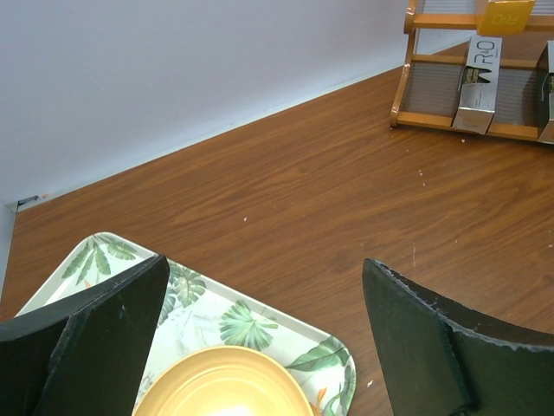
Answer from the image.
Estimate the camera's range to the surface at x=455, y=87.
A) 10.3 inches
B) 22.5 inches
B) 22.5 inches
Can you tell if the surface at x=199, y=239 is more than 9 inches away from the camera?
A) Yes
B) No
A) Yes
distance from camera to the surface at x=139, y=403?
A) 6.6 inches
B) 4.5 inches
C) 9.5 inches
D) 13.8 inches
D) 13.8 inches
